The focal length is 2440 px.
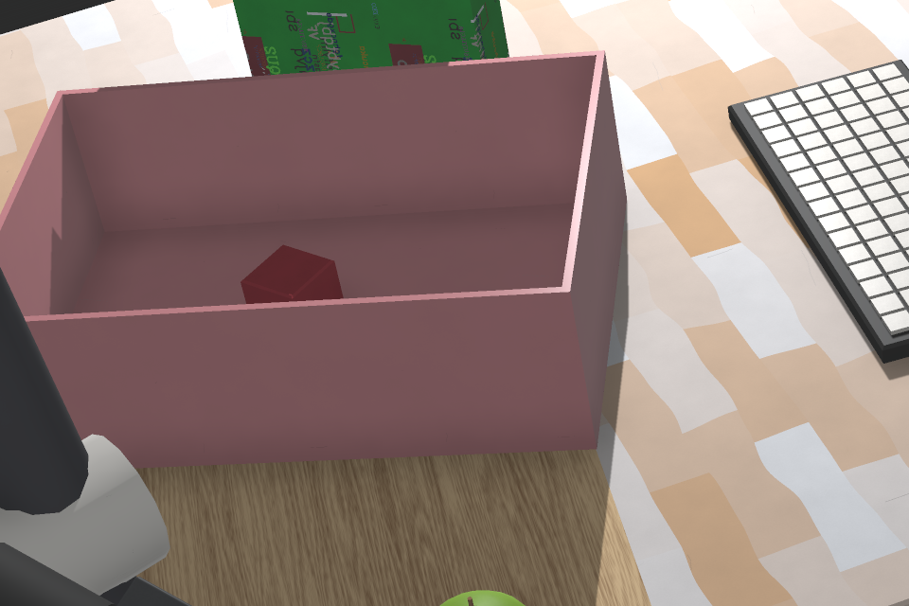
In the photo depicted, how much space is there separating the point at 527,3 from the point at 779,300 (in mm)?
446

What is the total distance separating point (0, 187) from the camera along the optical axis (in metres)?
1.82

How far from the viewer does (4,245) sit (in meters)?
1.56

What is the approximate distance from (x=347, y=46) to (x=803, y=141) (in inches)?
13.84

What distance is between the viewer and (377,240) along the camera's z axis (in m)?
1.68

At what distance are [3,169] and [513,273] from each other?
44.5cm

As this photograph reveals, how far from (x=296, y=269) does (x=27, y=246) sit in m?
0.18

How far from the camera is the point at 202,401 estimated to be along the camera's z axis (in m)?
1.49

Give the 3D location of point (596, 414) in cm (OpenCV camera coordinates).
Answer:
(8.6, 6.7, 147.6)

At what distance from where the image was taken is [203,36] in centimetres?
195.1

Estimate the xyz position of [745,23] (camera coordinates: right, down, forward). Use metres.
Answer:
(0.218, -0.210, 1.832)

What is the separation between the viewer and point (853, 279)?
1.54 metres

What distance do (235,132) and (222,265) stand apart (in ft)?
0.30

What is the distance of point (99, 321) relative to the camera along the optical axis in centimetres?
145.9

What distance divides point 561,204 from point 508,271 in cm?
7.8

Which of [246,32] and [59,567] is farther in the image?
[246,32]

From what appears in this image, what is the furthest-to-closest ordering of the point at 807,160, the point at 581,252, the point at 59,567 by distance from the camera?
1. the point at 807,160
2. the point at 581,252
3. the point at 59,567

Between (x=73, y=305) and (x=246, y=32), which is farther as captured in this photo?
(x=246, y=32)

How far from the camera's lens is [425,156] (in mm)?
1668

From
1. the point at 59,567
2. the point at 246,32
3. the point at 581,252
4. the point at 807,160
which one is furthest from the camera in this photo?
the point at 246,32

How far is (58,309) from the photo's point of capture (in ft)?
5.39

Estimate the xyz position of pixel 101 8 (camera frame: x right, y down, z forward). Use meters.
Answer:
(-0.291, -0.243, 2.015)

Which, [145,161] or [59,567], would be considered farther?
[145,161]
